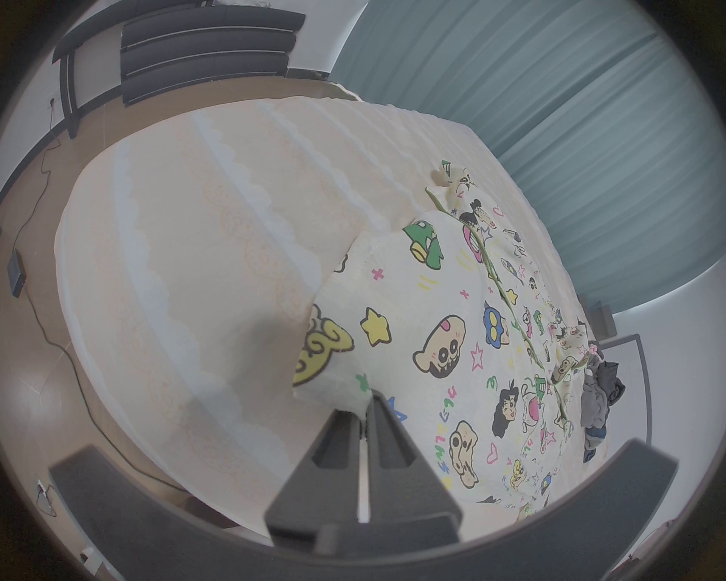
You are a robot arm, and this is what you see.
Of the surface at x=525, y=330 and the surface at x=343, y=217, the shallower in depth is the surface at x=343, y=217.
The surface at x=363, y=113 has a depth from the camera of 10 in.
The surface at x=239, y=165 is at a depth of 5 in.
Of the two, the surface at x=185, y=243 and the surface at x=346, y=162, the one nearest the camera is the surface at x=185, y=243.
From where the picture was taken, the surface at x=455, y=333 is about 5 in away.
